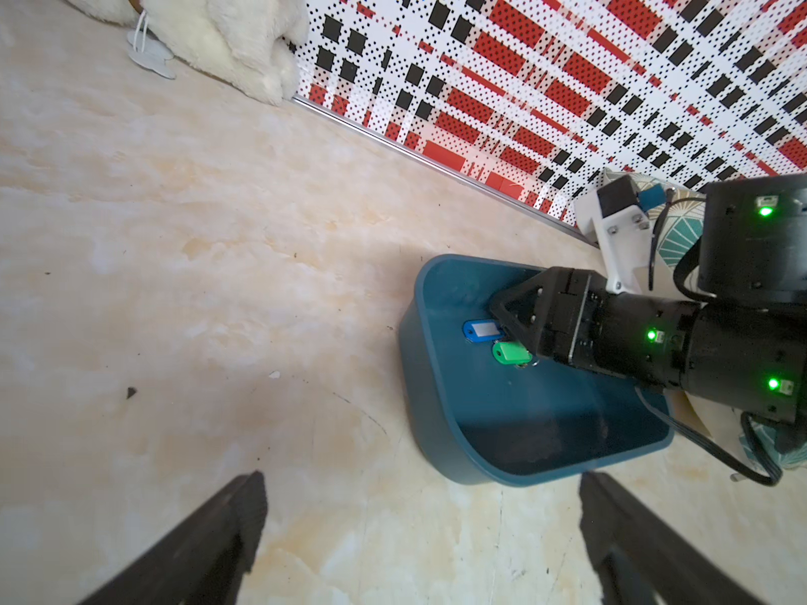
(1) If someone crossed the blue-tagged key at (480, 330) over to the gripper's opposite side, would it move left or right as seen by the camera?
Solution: left
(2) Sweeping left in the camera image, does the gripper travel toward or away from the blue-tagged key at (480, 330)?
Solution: away from
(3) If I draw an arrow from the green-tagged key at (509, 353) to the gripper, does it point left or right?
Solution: left
